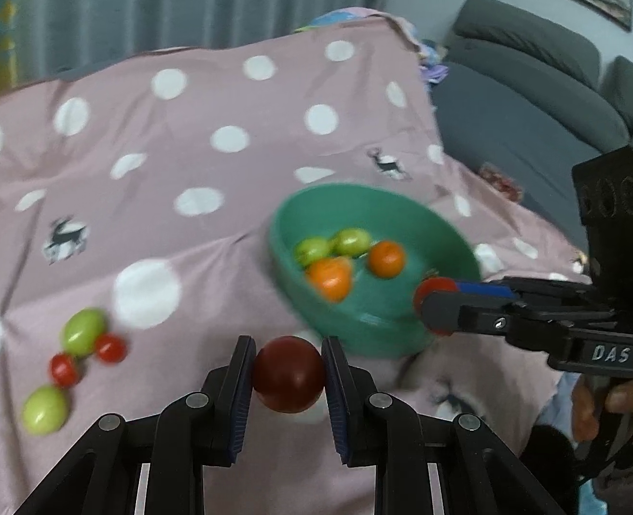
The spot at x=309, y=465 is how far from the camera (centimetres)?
17cm
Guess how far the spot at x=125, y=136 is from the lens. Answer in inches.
17in
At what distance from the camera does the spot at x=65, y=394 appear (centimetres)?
16cm
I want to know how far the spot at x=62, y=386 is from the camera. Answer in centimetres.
16cm
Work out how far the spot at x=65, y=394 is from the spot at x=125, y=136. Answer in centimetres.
46cm
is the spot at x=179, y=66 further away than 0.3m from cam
yes
